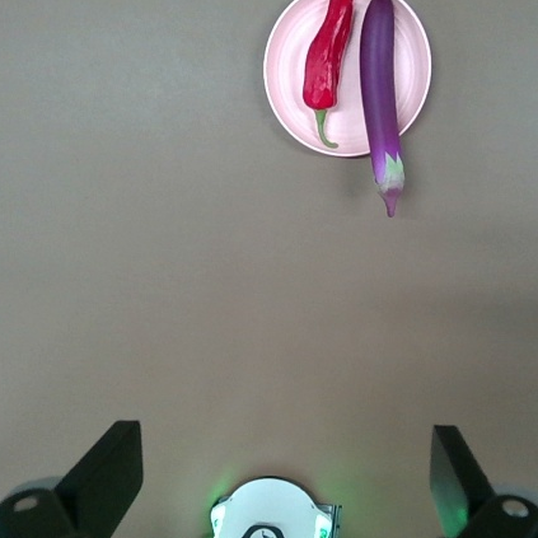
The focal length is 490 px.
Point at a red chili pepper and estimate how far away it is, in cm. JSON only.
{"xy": [323, 59], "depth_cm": 57.0}
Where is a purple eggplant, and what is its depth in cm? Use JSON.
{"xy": [378, 84], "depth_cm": 56.0}
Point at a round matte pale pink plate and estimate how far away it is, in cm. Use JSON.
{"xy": [298, 23], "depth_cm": 58.1}
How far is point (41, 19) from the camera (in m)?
0.602
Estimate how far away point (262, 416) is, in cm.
73.0
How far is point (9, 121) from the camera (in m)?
0.635
